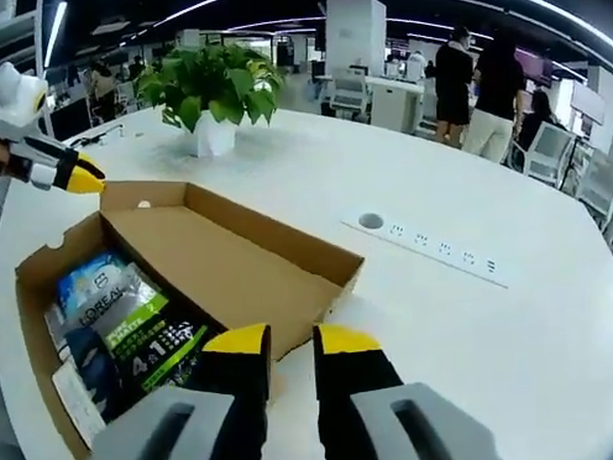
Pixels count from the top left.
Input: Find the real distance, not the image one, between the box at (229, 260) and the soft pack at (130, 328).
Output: approx. 13 centimetres
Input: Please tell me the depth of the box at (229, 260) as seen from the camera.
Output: approx. 27 centimetres
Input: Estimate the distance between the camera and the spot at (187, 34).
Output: approx. 450 centimetres
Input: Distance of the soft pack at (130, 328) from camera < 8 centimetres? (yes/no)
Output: no
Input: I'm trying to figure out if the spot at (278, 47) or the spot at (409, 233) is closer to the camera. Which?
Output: the spot at (409, 233)
